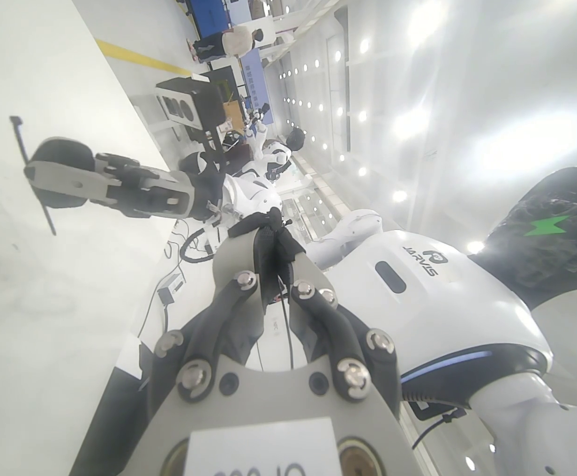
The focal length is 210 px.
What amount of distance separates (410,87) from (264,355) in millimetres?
5065

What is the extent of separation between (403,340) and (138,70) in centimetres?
306.0

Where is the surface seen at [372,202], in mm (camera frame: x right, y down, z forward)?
(2268, -977, 5769)

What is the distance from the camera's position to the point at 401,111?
416.1 centimetres

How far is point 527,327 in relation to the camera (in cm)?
28.8

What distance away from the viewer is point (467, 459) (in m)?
3.481

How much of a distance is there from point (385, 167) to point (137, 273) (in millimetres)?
5553

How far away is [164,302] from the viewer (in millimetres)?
1516

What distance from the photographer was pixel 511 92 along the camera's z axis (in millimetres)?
2671

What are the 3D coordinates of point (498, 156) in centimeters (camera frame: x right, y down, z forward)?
(287.8, -113.1, 300.4)

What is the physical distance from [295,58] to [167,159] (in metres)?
6.731

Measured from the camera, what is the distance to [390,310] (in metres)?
0.336

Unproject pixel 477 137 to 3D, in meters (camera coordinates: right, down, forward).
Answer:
(2.739, -1.470, 3.147)

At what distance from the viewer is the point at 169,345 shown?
0.070m

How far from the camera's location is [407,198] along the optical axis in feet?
15.407

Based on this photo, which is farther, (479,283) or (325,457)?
(479,283)

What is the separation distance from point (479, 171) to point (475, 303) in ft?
13.397

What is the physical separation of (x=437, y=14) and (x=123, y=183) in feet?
16.291

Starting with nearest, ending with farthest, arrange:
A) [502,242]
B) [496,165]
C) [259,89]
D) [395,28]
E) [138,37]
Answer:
[502,242]
[138,37]
[496,165]
[395,28]
[259,89]

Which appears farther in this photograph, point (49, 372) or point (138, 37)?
point (138, 37)

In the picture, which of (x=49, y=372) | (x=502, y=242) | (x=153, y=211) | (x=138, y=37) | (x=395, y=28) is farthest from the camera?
(x=395, y=28)

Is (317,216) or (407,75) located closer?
(407,75)

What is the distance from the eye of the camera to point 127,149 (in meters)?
0.505
